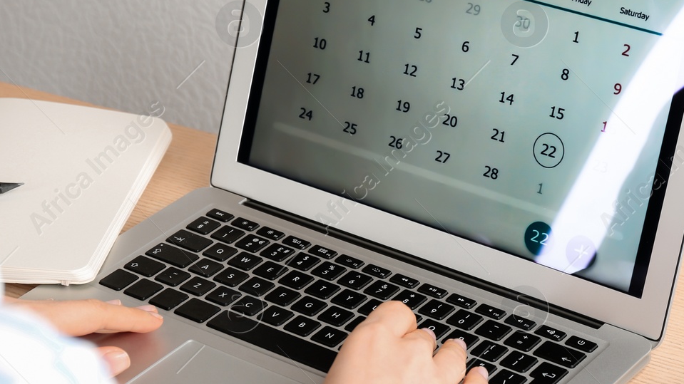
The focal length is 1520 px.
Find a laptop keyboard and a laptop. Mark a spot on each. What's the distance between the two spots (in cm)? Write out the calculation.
Laptop keyboard: pixel (334, 301), depth ≈ 83.0 cm
Laptop: pixel (431, 164), depth ≈ 87.1 cm
Offset across the image ≈ 9.3 cm
Depth offset = 87.1 - 83.0 = 4.1 cm
Distance = √(offset across the image² + depth offset²) = √(9.3² + 4.1²) = 10.2 cm
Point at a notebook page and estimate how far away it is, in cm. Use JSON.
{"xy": [50, 174], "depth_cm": 93.4}
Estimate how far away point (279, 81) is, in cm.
91.3
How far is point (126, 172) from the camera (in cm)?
94.1
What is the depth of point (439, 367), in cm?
75.9
